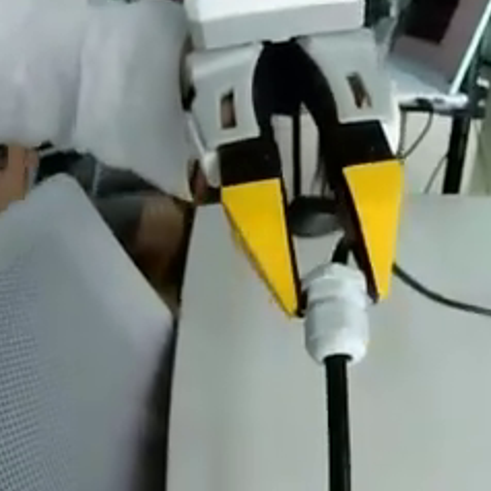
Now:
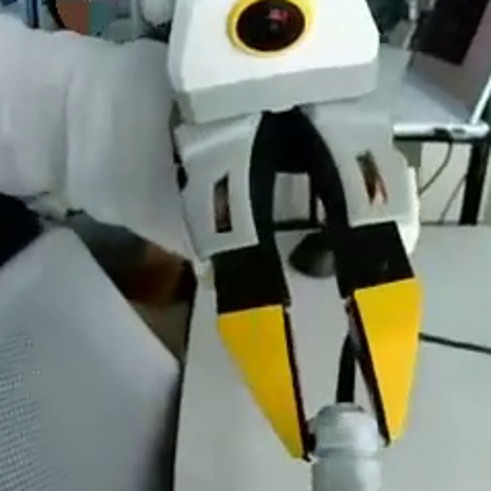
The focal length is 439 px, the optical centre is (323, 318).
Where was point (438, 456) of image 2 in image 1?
[431, 393]
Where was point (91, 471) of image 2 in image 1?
[86, 407]
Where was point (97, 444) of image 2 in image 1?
[92, 382]
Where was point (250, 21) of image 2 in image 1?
out of view
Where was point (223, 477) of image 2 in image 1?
[219, 415]
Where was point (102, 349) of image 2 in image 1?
[98, 291]
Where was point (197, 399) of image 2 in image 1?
[190, 345]
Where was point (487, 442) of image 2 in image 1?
[479, 380]
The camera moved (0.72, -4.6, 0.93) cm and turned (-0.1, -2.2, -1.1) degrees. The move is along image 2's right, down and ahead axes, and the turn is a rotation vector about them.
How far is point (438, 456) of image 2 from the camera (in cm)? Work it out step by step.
Match in image 1: (431, 393)
Lens distortion: too large to triangulate
Depth by eye: about 31.0 cm
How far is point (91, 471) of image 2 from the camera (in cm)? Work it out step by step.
Match in image 1: (86, 407)
Lens distortion: too large to triangulate
Depth by eye: about 24.8 cm
